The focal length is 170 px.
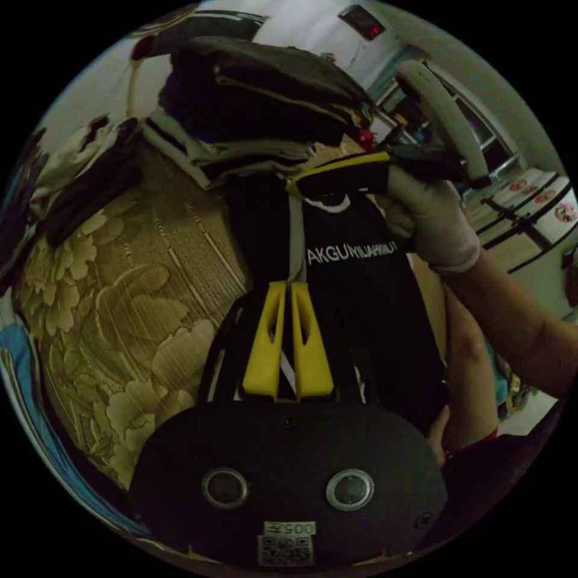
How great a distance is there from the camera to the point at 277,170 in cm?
32.7

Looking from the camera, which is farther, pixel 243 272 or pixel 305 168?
pixel 305 168

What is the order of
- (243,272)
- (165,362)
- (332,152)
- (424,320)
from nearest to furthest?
(165,362) → (243,272) → (424,320) → (332,152)

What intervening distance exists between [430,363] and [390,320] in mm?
224

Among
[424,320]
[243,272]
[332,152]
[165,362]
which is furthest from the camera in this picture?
[332,152]

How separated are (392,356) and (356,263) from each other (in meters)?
0.20

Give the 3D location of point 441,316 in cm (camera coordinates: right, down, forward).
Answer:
(61.6, 9.0, 53.1)

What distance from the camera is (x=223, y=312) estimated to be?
0.659 ft

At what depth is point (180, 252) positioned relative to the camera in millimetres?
197

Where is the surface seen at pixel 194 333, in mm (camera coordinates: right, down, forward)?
(-115, 45, 177)

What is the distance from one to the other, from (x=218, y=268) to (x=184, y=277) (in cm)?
4.8

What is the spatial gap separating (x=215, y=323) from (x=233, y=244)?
119mm

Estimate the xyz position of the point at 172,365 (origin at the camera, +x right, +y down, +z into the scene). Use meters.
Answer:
(-0.135, 0.081, 0.154)

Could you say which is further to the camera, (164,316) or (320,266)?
(320,266)

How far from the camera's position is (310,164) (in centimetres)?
41.9

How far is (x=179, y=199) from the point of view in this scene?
0.711ft

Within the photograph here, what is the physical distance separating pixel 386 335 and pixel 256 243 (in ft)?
0.95

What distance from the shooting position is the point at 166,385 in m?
0.14

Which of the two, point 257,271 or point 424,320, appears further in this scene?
point 424,320

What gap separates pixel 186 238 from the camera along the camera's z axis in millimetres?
207

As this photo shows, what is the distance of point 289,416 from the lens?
4.8 centimetres

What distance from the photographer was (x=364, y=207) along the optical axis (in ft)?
1.35

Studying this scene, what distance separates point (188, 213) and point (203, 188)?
0.196 ft
